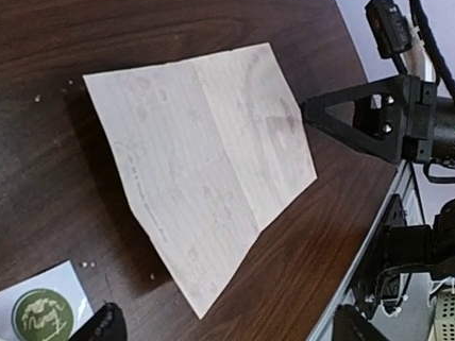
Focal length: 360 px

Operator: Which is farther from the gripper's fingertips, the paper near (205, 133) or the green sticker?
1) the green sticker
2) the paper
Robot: 2
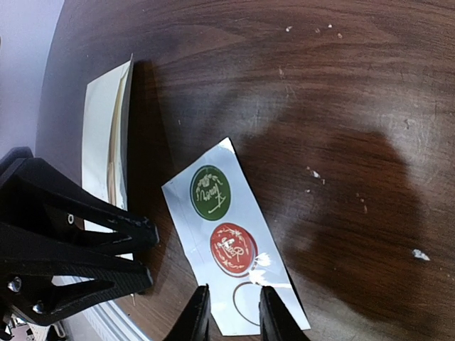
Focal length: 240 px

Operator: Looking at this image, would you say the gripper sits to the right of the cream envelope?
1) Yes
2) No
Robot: 1
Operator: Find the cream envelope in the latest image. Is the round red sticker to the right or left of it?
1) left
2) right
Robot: 2
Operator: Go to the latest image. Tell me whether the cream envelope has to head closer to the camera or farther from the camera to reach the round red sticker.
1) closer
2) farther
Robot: 1
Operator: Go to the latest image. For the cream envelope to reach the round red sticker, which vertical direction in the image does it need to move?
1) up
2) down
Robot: 2
